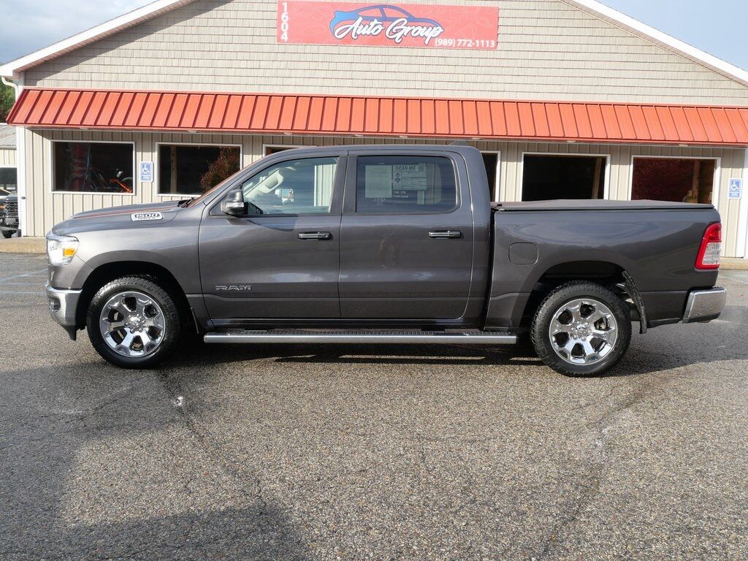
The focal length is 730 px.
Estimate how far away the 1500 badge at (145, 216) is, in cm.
605.7
